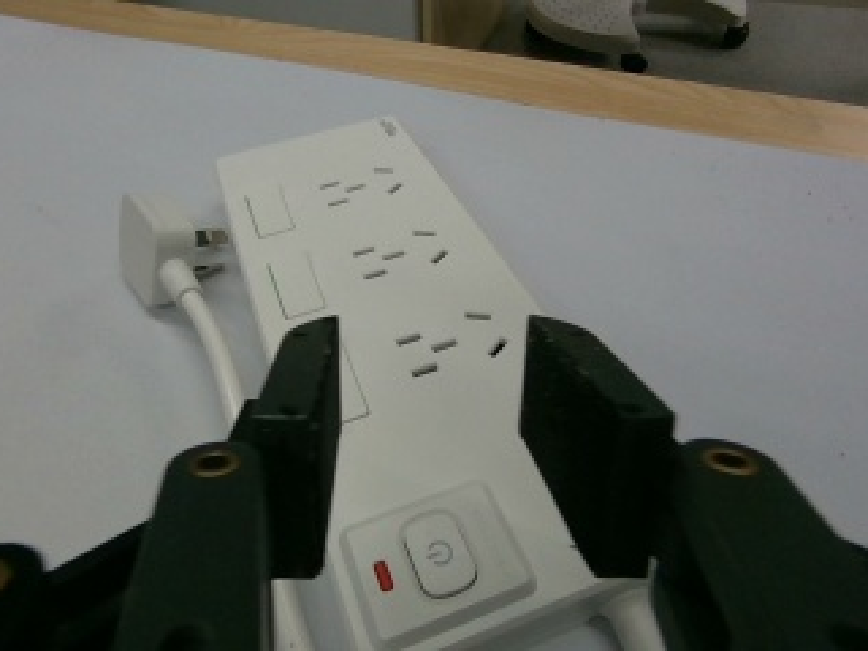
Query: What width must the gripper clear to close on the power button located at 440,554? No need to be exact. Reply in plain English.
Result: The span of the power button located at 440,554 from edge to edge is 13 mm.
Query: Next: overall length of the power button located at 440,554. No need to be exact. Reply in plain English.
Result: The physical length of the power button located at 440,554 comes to roughly 19 mm.
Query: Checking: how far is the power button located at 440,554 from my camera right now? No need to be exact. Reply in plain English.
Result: From the viewpoint of this photo, the power button located at 440,554 is 133 mm away.
